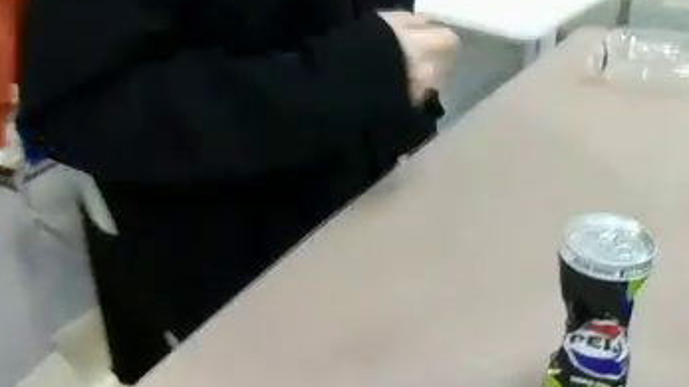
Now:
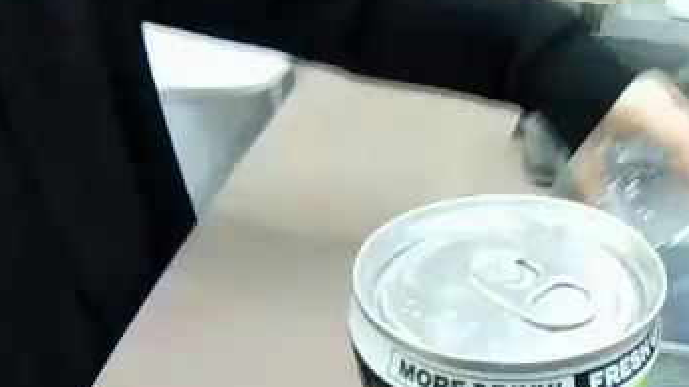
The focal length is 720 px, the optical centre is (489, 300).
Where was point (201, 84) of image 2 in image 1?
[470, 19]
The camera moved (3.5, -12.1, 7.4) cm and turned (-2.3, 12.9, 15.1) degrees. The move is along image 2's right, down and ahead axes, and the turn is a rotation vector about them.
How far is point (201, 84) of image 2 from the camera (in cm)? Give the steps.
Match in image 1: (470, 19)
Lens distortion: too large to triangulate
Estimated depth ~ 99.0 cm
